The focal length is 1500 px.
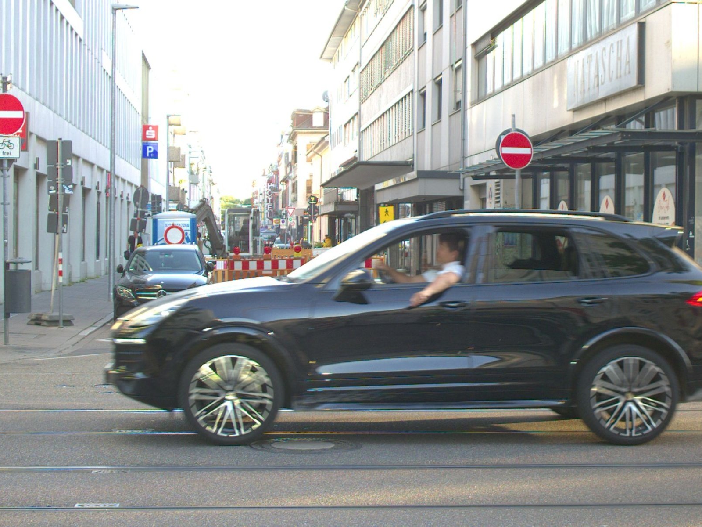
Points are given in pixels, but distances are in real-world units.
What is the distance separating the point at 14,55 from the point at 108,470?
895 inches

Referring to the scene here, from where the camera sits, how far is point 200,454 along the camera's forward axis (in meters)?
10.4

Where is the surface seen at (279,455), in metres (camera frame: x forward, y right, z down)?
(10.47, -0.50, 1.33)

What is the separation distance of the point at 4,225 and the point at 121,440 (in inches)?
866

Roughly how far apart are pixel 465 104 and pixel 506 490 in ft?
121

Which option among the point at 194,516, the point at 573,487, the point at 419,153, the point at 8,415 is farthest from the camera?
the point at 419,153

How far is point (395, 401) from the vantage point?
10.8 metres

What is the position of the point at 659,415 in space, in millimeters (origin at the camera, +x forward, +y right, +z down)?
(10970, 2248, 1101)

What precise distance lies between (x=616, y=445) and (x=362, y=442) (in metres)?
1.88

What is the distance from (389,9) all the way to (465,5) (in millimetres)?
26775

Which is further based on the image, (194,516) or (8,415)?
(8,415)

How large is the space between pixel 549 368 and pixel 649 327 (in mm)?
778

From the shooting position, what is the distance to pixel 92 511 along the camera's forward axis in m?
8.41

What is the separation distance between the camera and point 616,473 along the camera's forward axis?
978cm

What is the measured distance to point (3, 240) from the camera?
32.3m

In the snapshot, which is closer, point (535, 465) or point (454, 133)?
point (535, 465)

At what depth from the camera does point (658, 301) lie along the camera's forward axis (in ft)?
35.9

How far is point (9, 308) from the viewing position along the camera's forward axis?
2843 cm

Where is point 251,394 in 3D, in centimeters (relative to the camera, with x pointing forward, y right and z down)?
(1075, -71, 93)

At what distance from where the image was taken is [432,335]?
10.9 meters

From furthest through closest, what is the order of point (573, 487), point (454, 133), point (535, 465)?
point (454, 133) → point (535, 465) → point (573, 487)

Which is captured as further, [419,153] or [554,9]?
[419,153]

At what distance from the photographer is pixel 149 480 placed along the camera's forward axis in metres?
9.42
